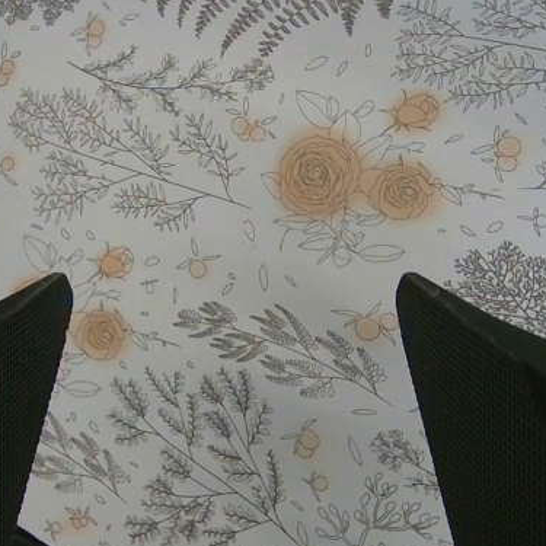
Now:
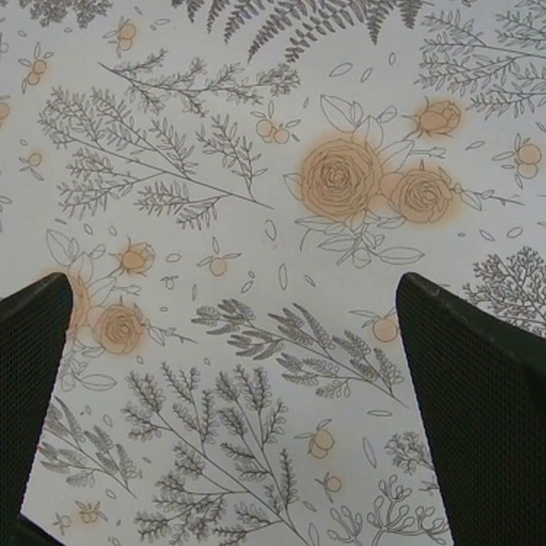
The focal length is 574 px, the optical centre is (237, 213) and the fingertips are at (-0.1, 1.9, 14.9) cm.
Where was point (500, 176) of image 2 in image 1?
[479, 170]
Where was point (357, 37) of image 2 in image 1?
[332, 28]
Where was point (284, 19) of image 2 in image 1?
[257, 12]
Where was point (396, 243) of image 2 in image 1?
[376, 240]
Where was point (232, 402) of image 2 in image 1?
[217, 405]
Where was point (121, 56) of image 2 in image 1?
[91, 54]
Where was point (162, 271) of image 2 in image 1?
[141, 275]
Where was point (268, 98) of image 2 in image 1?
[242, 94]
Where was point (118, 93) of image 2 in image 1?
[89, 93]
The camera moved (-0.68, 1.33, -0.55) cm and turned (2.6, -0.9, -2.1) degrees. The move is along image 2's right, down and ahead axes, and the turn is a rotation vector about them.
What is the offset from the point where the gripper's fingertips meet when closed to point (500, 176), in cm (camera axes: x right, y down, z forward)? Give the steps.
Match in image 1: (479, 170)
Lens distortion: small
With the camera's turn undone = (479, 170) rotated by (-2.6, 0.9, 2.1) degrees = (490, 205)
Parallax in y = 205 − 176 = 29 px
Pixels from centre = 205 − 213 = -8 px
Depth = (focal length × move down − pixels from centre × move ahead) / parallax = (574 × 1.33 − (-8) × (-0.55)) / 29 = (763.42 − 4.4) / 29 = 759.02 / 29 = 26.2 cm
Right of the camera = (x − centre x) × depth / focal length = (500 − 237) × 26.2 / 574 = 12.0 cm
Down from the camera = (y − centre y) × depth / focal length = (176 − 213) × 26.2 / 574 = -1.7 cm
From the fingertips = (right, down, depth) − fingertips = (12.0, -1.7, 26.2) − (-0.1, 1.9, 14.9) = (12.1, -3.6, 11.3) cm
Between the fingers? no
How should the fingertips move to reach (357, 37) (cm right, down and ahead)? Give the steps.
Match in image 1: (332, 28)
Lens distortion: small
With the camera's turn undone = (332, 28) rotated by (-2.6, 0.9, 2.1) degrees = (346, 60)
Parallax in y = 60 − 37 = 23 px
Pixels from centre = 60 − 213 = -153 px
Depth = (focal length × move down − pixels from centre × move ahead) / parallax = (574 × 1.33 − (-153) × (-0.55)) / 23 = (763.42 − 84.15) / 23 = 679.27 / 23 = 29.5 cm
Right of the camera = (x − centre x) × depth / focal length = (357 − 237) × 29.5 / 574 = 6.2 cm
Down from the camera = (y − centre y) × depth / focal length = (37 − 213) × 29.5 / 574 = -9.0 cm
From the fingertips = (right, down, depth) − fingertips = (6.2, -9.0, 29.5) − (-0.1, 1.9, 14.9) = (6.3, -10.9, 14.6) cm
Between the fingers? no
